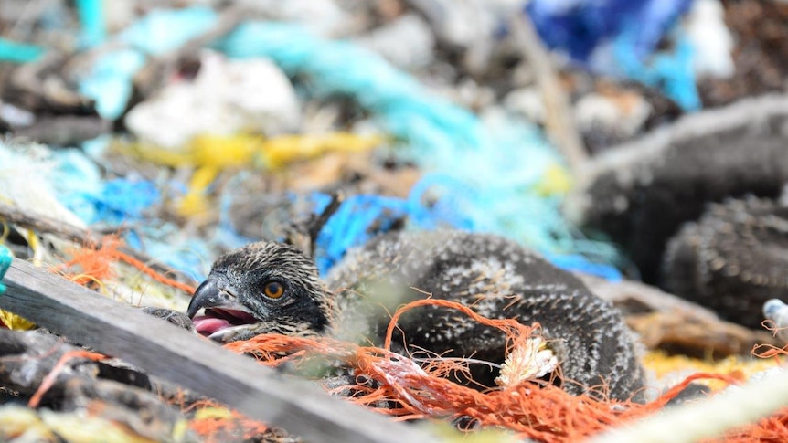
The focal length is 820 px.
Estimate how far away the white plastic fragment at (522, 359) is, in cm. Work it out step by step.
Edge pixels: (498, 385), (549, 348)
Real size ~ 16.5 cm
Size in the image = sqrt((549 - 498)**2 + (385 - 348)**2) = 63 px
Distance = focal length * real size / size in the image = 820 * 16.5 / 63 = 214.8 cm
